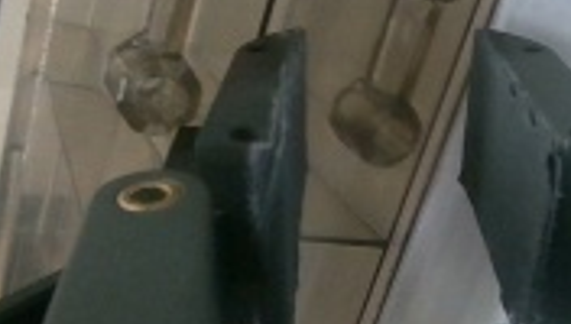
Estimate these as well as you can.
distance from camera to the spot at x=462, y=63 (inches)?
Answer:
4.1 inches
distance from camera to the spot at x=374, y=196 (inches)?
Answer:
4.5 inches
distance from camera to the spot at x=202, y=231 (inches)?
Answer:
2.6 inches
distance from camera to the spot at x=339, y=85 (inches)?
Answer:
4.1 inches
